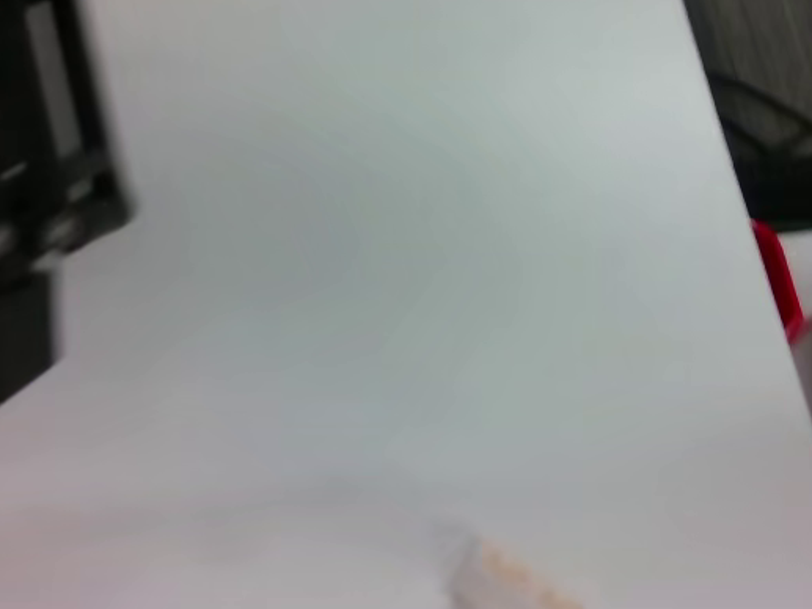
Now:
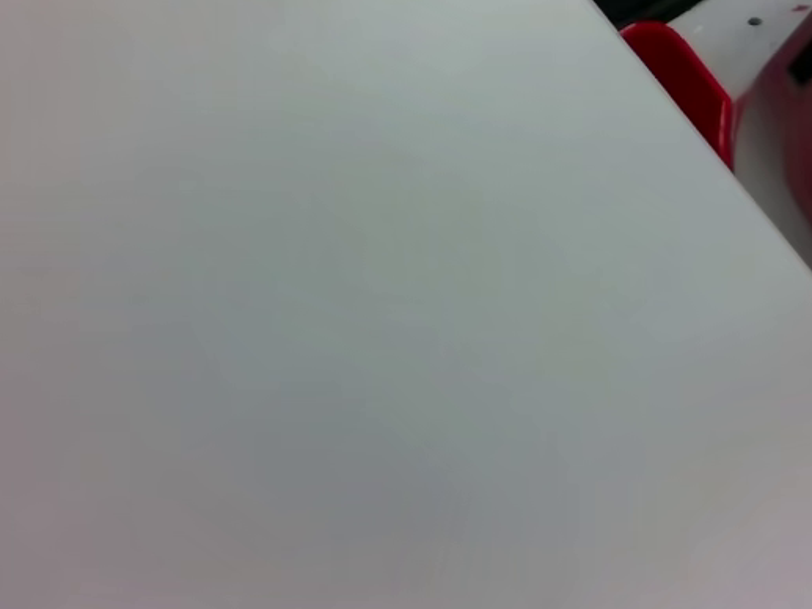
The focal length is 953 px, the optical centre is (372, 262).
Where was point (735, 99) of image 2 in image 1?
[806, 318]
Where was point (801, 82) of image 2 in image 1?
out of view
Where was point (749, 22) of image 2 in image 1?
out of view
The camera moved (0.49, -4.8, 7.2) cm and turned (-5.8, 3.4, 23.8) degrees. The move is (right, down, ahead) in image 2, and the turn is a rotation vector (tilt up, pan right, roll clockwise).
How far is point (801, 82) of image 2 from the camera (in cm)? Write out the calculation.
Match in image 1: out of view, so can't triangulate
Depth by eye: about 70.9 cm
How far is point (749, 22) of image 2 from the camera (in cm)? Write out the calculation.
Match in image 1: out of view, so can't triangulate
Depth by eye: about 96.7 cm
